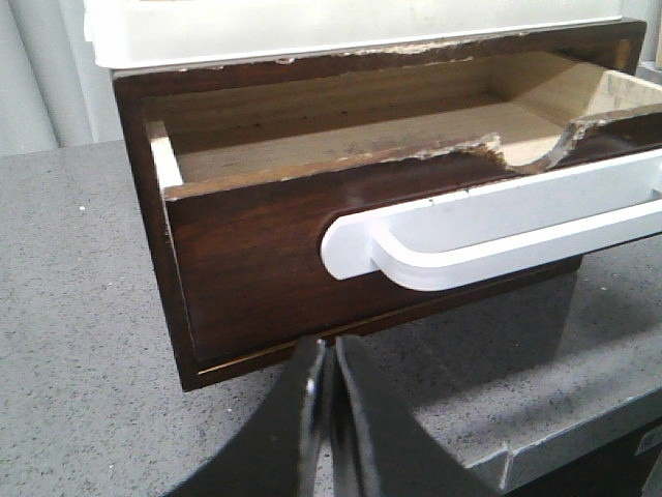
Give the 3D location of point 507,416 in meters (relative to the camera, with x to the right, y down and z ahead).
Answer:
(0.114, 0.122, 0.333)

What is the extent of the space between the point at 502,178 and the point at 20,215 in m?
0.538

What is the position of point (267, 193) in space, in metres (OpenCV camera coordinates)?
(-0.024, -0.013, 0.189)

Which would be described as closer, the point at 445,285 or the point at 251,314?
the point at 445,285

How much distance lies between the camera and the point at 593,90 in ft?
1.231

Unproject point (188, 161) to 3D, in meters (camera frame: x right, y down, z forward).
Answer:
(-0.101, -0.047, 0.362)

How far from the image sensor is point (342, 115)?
43.8 centimetres

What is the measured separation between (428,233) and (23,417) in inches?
11.60

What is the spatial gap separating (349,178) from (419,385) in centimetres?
20.8

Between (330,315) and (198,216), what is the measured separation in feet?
0.257

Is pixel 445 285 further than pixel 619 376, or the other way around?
pixel 619 376

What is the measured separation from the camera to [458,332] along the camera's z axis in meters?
0.397

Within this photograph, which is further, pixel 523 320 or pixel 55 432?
pixel 523 320

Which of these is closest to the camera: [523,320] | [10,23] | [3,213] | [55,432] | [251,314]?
[251,314]

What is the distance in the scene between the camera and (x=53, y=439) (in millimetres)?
321

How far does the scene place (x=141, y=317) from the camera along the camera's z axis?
16.46 inches

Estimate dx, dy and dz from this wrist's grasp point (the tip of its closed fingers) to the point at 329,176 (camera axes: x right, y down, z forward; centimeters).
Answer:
(0.0, -5.3, 7.8)

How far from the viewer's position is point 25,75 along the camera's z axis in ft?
2.199

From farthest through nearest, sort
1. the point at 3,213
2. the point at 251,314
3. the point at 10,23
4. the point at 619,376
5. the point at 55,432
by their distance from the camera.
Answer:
1. the point at 10,23
2. the point at 3,213
3. the point at 619,376
4. the point at 55,432
5. the point at 251,314

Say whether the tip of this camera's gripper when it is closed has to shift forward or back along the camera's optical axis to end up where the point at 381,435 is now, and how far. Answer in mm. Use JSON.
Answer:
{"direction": "back", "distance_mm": 42}

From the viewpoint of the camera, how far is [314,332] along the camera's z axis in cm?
23.5

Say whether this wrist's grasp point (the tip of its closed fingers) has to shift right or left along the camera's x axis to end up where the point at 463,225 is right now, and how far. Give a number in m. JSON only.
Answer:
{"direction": "right", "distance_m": 0.059}

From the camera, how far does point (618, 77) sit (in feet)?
1.171

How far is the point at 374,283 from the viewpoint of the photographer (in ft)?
0.753

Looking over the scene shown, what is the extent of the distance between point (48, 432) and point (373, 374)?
31.5 cm

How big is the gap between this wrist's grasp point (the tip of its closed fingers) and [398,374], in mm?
261

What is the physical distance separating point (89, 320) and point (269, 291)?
271 millimetres
